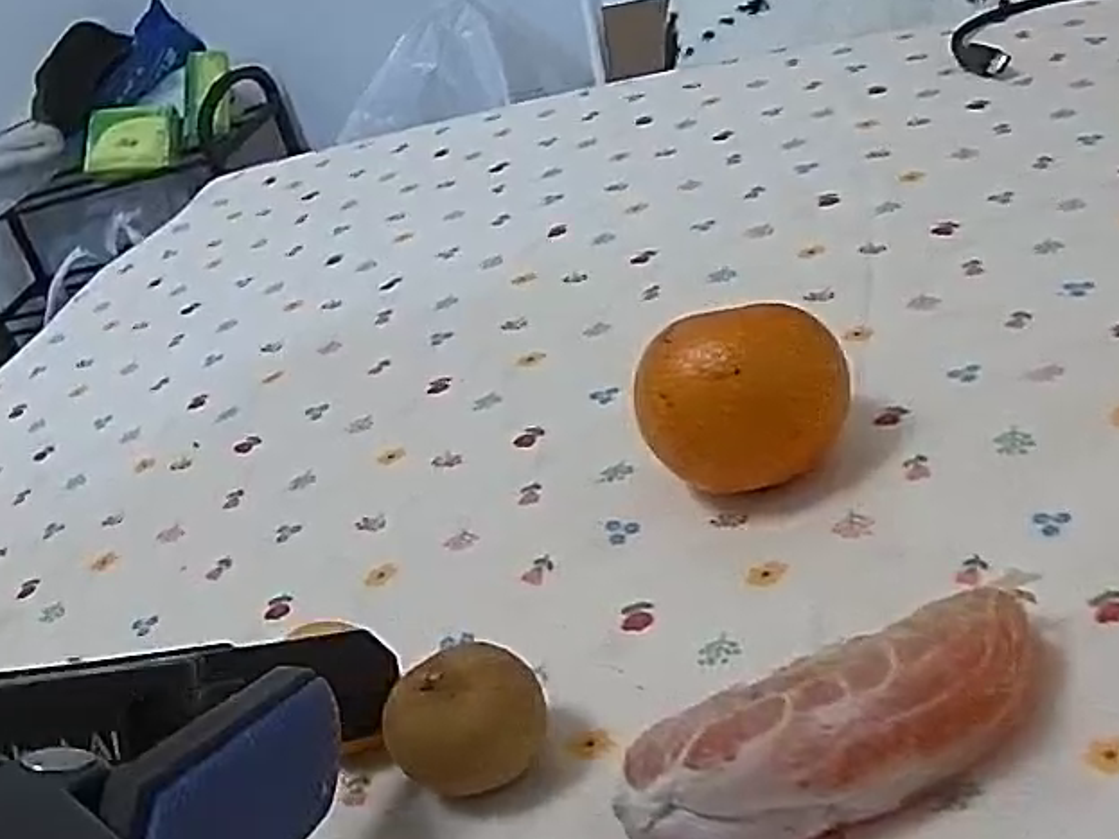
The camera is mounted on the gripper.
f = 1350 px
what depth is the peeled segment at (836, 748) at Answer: approximately 19cm
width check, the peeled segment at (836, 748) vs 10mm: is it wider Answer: yes
